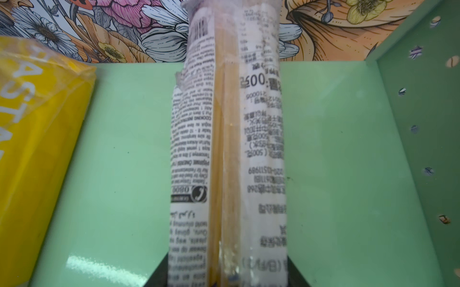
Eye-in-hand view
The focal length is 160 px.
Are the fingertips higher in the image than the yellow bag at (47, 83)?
no
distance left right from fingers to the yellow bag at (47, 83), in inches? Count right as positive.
-4.8
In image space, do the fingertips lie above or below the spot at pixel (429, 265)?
above
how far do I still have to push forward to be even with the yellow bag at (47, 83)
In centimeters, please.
5.9
